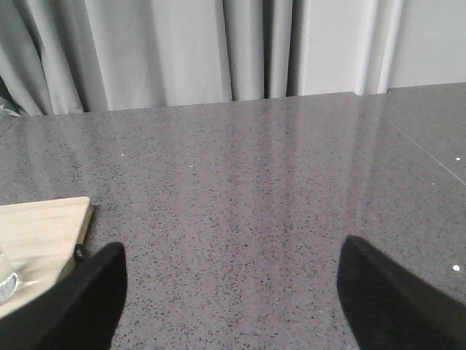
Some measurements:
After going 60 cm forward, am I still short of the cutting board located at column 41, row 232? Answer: no
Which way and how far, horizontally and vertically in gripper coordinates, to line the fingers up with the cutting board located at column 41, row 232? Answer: Go 20.3 cm to the left and 12.8 cm down.
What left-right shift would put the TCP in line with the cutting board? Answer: That's 20.3 cm to the left.
